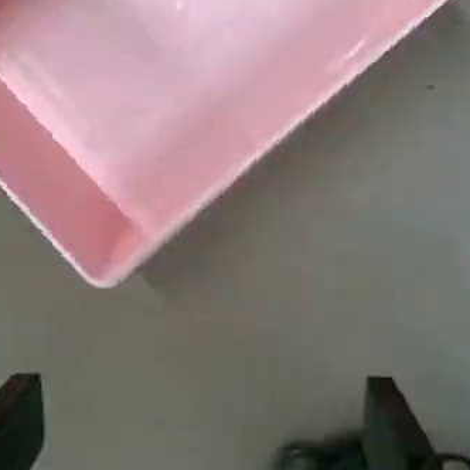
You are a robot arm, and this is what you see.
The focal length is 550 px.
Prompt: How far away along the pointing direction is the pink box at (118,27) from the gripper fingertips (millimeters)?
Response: About 291 millimeters along the axis.

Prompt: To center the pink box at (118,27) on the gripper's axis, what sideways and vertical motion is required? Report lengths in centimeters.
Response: Go 9 centimeters to the left and 15 centimeters up.

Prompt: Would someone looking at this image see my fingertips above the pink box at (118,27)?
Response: No.

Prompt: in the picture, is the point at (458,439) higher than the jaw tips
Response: No.

